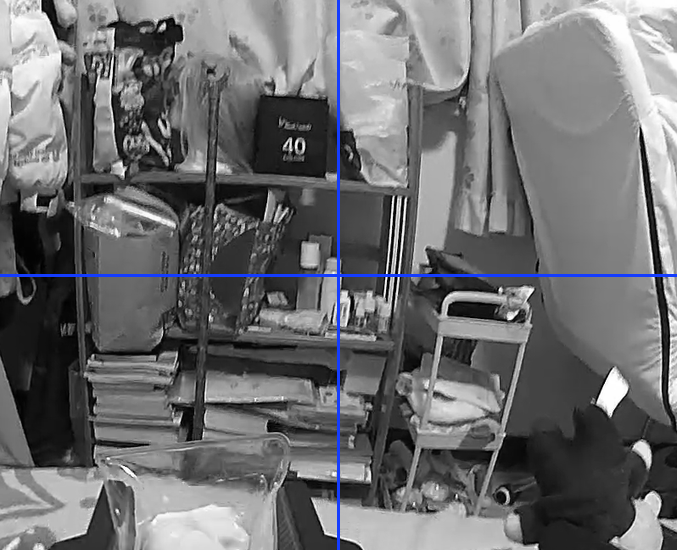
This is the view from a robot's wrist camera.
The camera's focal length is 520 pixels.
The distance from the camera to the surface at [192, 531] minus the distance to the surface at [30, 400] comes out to -0.901 m.
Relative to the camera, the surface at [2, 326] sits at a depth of 0.963 m.
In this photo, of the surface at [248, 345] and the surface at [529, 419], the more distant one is the surface at [529, 419].
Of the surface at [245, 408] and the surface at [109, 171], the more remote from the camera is the surface at [245, 408].
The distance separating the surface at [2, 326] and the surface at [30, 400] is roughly 0.183 m.
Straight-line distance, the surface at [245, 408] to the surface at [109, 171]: 0.589 m.
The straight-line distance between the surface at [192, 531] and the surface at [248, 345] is 1.030 m.
